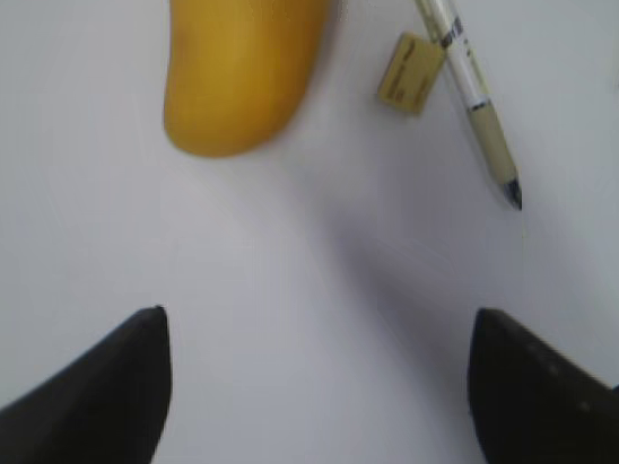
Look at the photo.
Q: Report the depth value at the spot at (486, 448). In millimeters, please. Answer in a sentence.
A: Seen from the camera, the spot at (486, 448) lies at a depth of 113 millimeters.
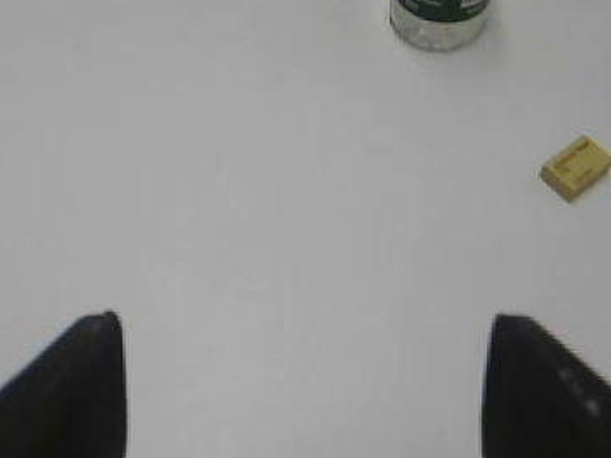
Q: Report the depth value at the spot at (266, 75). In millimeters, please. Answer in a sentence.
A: Seen from the camera, the spot at (266, 75) lies at a depth of 478 millimeters.
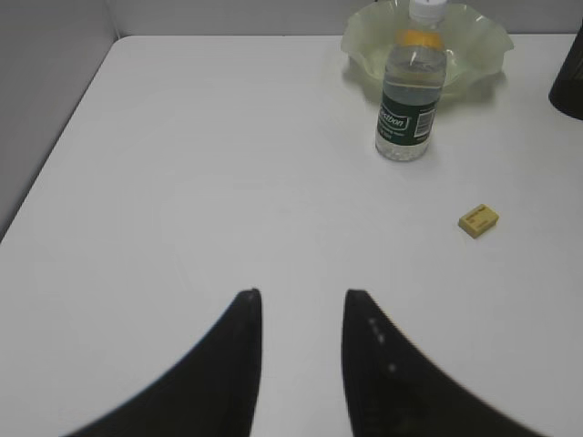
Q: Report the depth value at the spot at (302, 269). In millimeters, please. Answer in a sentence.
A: Seen from the camera, the spot at (302, 269) lies at a depth of 407 millimeters.
